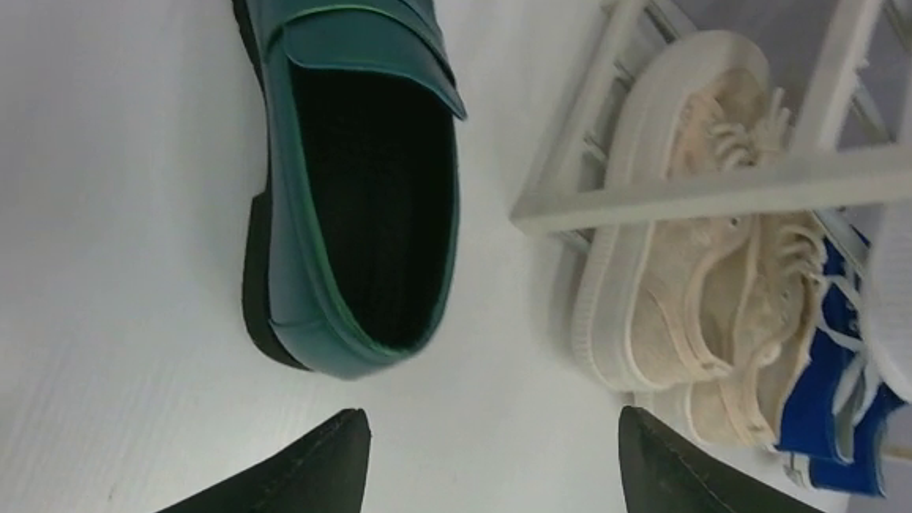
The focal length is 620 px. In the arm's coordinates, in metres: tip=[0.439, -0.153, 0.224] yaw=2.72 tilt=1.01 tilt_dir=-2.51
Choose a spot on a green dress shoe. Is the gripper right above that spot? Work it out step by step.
Green dress shoe: pixel (355, 217)
Spot straight below the gripper: (246, 368)
Error right in the picture ≈ 0.048 m
Error up in the picture ≈ 0.078 m
Picture right, in the arm's axes = (cos(yaw), sin(yaw)) = (cos(2.72), sin(2.72)) = (-0.912, 0.409)
Picture up, in the arm's axes = (-sin(yaw), cos(yaw)) = (-0.409, -0.912)
Move = error right × picture right + error up × picture up = 0.048 × (-0.912, 0.409) + 0.078 × (-0.409, -0.912) = (-0.076, -0.052) m
Target = tip + move = (0.439, -0.153) + (-0.076, -0.052) = (0.363, -0.205) m
Length of the move = √((-0.076)² + (-0.052)²) = 0.092 m
Lined up (within 0.02 m)? 0.092 ≥ 0.02, so no
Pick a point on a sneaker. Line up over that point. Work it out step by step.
Sneaker: pixel (666, 281)
Spot straight below the gripper: (246, 368)
Error right in the picture ≈ 0.210 m
Error up in the picture ≈ 0.046 m
Picture right, in the arm's axes = (cos(yaw), sin(yaw)) = (cos(2.72), sin(2.72)) = (-0.912, 0.409)
Picture up, in the arm's axes = (-sin(yaw), cos(yaw)) = (-0.409, -0.912)
Move = error right × picture right + error up × picture up = 0.210 × (-0.912, 0.409) + 0.046 × (-0.409, -0.912) = (-0.210, 0.044) m
Target = tip + move = (0.439, -0.153) + (-0.210, 0.044) = (0.229, -0.109) m
Length of the move = √((-0.210)² + 0.044²) = 0.215 m
Lined up already (within 0.02 m)? 0.215 ≥ 0.02, so no
